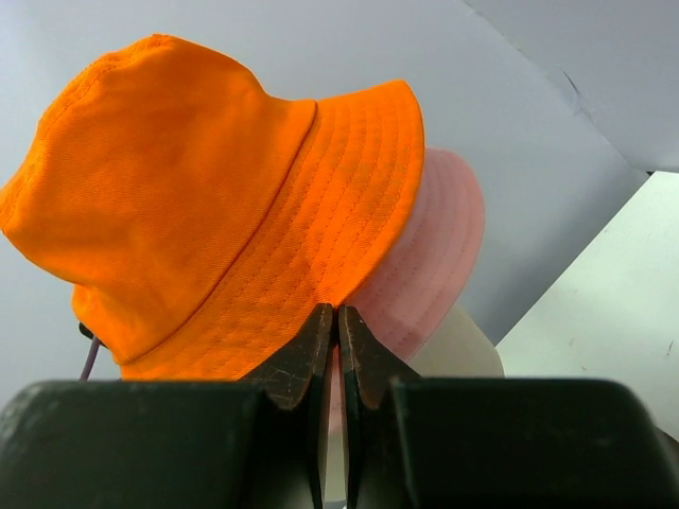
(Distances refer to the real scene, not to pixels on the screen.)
> Checking: how far is point (290,34) from point (400,23)?
Approximately 5.3 inches.
> What's the spatial distance between point (430,290) and point (45,395)?
Close to 6.5 inches.
> Is point (430,290) in front of point (290,34), as seen from the camera? Reply YES or NO.
YES
